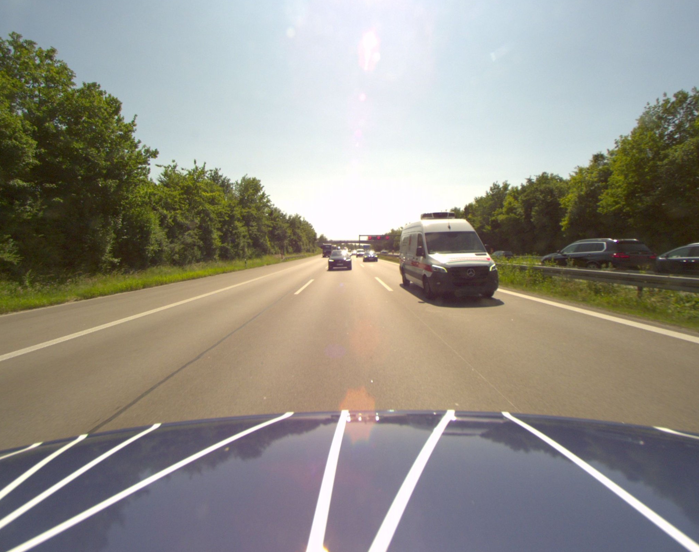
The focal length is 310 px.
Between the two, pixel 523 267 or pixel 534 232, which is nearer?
pixel 523 267

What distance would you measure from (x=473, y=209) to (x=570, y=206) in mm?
30289

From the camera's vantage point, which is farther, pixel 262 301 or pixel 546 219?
pixel 546 219

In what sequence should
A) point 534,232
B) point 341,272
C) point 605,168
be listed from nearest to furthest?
point 341,272 → point 605,168 → point 534,232

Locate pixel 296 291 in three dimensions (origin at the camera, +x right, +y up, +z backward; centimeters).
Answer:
(-228, -62, -1345)

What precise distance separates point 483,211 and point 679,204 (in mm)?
40539

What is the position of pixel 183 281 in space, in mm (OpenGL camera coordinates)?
(-10494, -310, -19630)

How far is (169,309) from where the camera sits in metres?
9.96

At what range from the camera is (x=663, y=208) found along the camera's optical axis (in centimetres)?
2821

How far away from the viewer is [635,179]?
29.3 m

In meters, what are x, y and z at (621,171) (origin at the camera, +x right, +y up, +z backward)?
(29.41, 11.34, -33.59)

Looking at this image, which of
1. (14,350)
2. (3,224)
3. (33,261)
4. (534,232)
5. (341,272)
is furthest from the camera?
(534,232)

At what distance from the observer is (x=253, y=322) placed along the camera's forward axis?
7.76 meters

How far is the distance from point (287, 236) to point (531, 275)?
6786 centimetres

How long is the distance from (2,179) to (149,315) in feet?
38.3

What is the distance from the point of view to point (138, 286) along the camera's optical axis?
1528 cm

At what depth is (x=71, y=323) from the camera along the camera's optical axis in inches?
325

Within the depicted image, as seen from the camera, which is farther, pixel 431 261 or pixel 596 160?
pixel 596 160

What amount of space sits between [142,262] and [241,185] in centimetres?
3228

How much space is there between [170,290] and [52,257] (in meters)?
5.90

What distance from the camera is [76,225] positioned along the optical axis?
16.2 metres

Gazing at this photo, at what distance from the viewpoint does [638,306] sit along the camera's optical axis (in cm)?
766

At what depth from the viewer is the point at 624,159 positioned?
3023 centimetres
